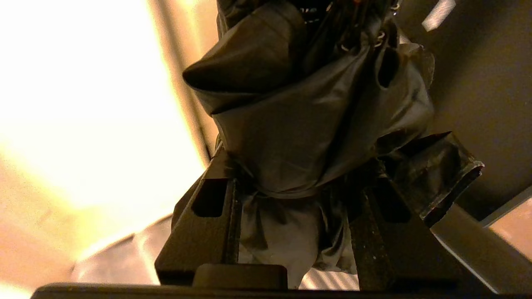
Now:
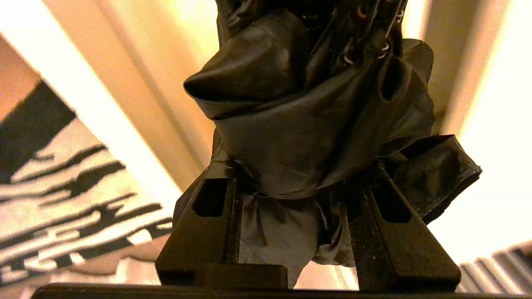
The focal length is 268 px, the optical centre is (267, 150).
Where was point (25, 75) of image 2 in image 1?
out of view
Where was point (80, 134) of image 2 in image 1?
out of view
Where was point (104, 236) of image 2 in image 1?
out of view
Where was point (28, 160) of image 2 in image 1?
out of view
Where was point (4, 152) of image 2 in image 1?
out of view
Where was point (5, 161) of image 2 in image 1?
out of view
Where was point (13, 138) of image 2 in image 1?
out of view
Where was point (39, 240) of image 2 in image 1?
out of view
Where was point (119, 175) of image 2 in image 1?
out of view
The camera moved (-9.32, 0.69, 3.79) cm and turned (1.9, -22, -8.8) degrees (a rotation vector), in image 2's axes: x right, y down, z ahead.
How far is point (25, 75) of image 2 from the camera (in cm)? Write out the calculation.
Same point in image 1: out of view, so can't triangulate
Estimated depth: about 48.5 cm
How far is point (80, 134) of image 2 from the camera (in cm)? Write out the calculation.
Same point in image 1: out of view, so can't triangulate
Estimated depth: about 58.6 cm
